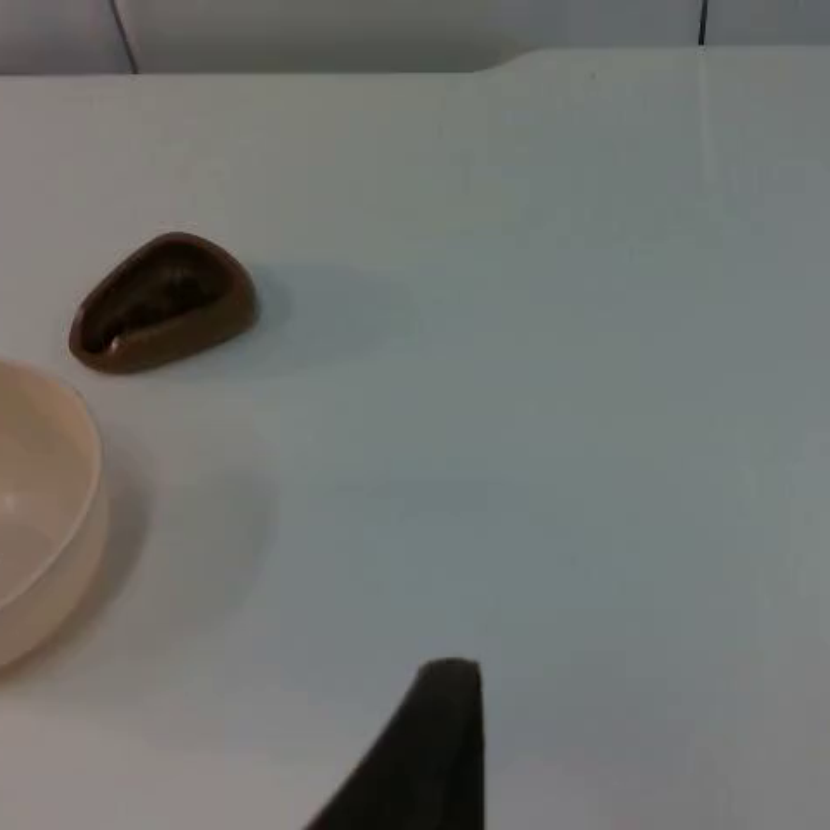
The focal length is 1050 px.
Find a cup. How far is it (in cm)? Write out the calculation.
Location: (192, 334)
Endpoints: (69, 341), (242, 267)
Span in pixels = √((242 − 69)² + (341 − 267)²) = 188 px
Real span ≈ 9.1 cm
Distance from the camera = focal length × real span ÷ span in pixels = 1050 × 9.1 ÷ 188 = 50.8 cm
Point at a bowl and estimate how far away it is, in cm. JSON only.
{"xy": [45, 521], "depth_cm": 47.6}
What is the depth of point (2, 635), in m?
0.388
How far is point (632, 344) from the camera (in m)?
0.538
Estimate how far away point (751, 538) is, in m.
0.457
